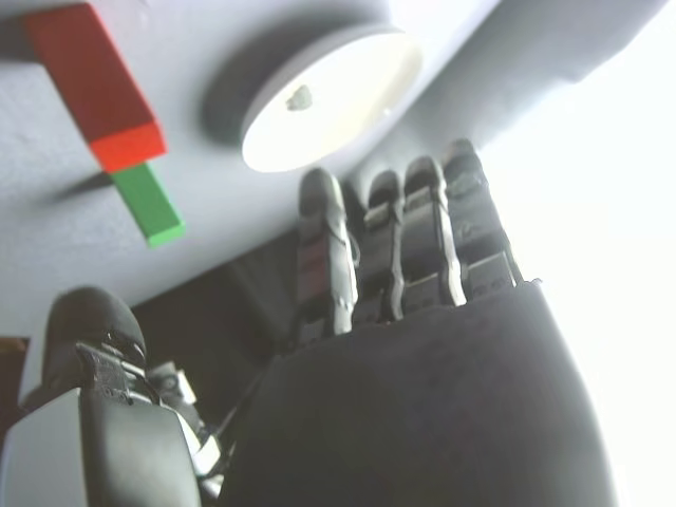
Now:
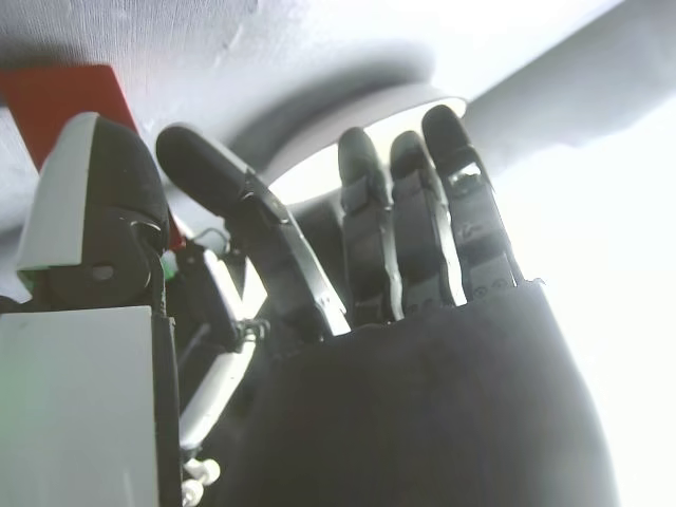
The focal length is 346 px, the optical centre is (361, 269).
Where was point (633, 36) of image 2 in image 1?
out of view
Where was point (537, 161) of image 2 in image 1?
[539, 104]
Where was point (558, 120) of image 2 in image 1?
[551, 56]
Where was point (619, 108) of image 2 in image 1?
[610, 27]
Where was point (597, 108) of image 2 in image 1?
[587, 33]
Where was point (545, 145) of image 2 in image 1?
[544, 85]
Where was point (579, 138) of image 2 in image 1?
[577, 70]
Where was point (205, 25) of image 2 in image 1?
out of view
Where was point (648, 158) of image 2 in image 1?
[654, 77]
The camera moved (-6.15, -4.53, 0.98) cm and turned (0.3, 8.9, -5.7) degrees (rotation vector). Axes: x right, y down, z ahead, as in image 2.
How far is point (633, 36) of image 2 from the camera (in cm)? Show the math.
Same point in image 1: out of view, so can't triangulate
Depth ~ 32.1 cm
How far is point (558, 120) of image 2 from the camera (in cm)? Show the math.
Same point in image 1: (551, 56)
Lens distortion: small
Corrected for the turn = (551, 56) rotated by (-0.3, -8.9, 5.7) degrees = (504, 90)
Shift in x = 504 - 558 = -54 px
Pixels from centre = 504 - 361 = 143 px
Depth = (focal length * move right - pixels from centre * move ahead) / shift = (346 * (-6.15) - 143 * 0.98) / (-54) = (-2127.9 - 140.14) / (-54) = -2268.04 / (-54) = 42.0 cm
